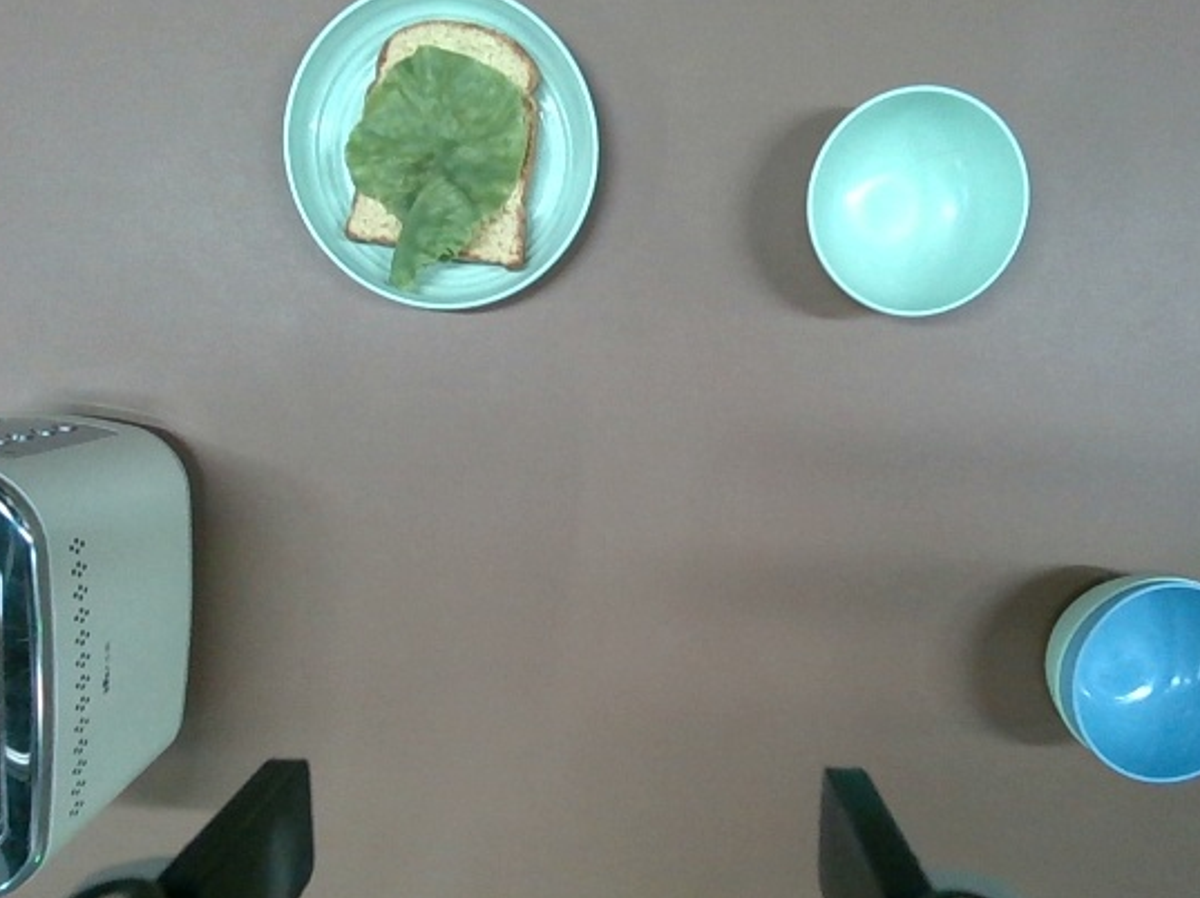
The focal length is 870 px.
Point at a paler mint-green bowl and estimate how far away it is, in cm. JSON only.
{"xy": [919, 188], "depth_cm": 56.0}
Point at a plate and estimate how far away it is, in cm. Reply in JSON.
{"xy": [338, 65], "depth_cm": 54.4}
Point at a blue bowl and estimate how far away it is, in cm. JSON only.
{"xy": [1158, 669], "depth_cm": 61.0}
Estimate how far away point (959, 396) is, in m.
0.598
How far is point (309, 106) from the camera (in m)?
0.548
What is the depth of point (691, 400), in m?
0.598
